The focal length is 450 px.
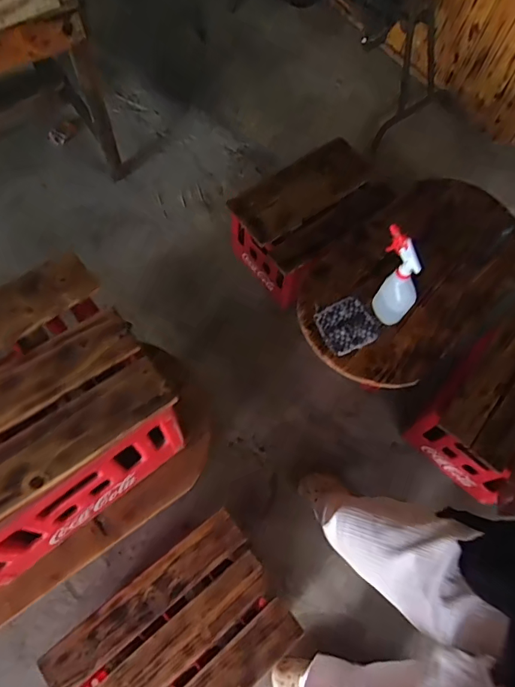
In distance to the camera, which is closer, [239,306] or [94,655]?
[94,655]

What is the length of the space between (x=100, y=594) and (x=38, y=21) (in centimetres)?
140.9

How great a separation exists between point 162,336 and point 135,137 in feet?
2.63

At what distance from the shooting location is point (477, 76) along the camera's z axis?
1873mm

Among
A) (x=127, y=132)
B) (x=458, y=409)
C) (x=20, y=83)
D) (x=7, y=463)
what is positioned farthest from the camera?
(x=127, y=132)

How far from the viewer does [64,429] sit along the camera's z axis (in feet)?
2.06

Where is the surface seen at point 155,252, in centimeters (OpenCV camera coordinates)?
(-34.8, -30.9, 152.2)

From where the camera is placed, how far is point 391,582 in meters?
0.66

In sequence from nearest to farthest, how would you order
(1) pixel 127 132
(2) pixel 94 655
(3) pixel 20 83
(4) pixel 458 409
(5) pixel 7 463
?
(5) pixel 7 463
(2) pixel 94 655
(4) pixel 458 409
(3) pixel 20 83
(1) pixel 127 132

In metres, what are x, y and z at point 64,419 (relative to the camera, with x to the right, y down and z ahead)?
(-0.277, 0.109, 0.639)

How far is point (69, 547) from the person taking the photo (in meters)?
0.84

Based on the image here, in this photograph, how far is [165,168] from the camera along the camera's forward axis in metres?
1.66

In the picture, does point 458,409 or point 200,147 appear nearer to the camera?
point 458,409

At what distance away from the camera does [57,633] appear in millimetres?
1093

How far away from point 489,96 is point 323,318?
61.34 inches

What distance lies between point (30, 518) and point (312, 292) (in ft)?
2.65

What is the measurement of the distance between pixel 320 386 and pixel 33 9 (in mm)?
1348

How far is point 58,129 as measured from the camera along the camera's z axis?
5.347 ft

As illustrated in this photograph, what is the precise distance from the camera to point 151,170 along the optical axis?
164.1 centimetres

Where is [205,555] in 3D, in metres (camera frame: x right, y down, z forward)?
(-0.107, 0.439, 0.926)

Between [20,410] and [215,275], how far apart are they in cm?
100.2

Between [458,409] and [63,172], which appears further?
[63,172]

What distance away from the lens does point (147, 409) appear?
66.0 centimetres
